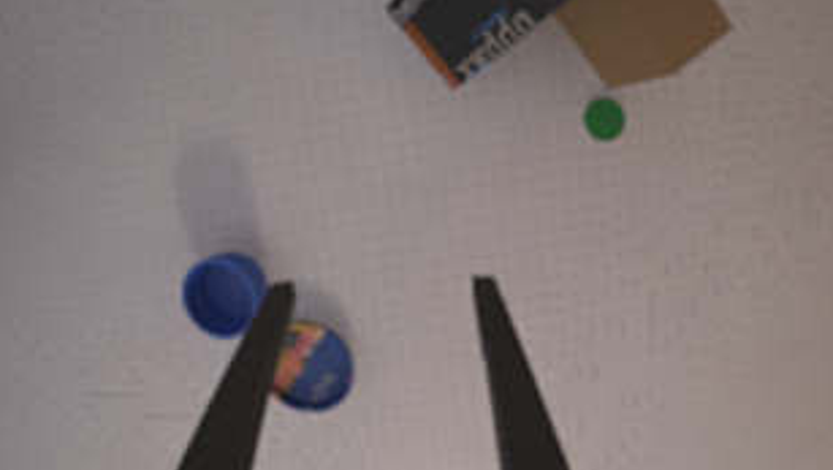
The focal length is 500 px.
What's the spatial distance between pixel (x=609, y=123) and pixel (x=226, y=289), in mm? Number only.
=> 208
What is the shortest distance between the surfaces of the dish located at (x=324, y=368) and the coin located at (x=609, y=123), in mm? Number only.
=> 158
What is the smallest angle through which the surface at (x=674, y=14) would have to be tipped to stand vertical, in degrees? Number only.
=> 90
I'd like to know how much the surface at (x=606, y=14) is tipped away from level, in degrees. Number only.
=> 90
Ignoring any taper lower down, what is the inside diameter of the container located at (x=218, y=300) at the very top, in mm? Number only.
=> 37
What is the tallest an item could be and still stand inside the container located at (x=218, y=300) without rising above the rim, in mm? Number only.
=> 21
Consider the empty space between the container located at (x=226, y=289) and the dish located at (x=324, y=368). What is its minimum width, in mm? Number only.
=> 10
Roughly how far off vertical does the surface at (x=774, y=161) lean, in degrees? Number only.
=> 90
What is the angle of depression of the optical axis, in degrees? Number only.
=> 78
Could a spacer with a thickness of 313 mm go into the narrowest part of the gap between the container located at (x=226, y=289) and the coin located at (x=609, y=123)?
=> No.
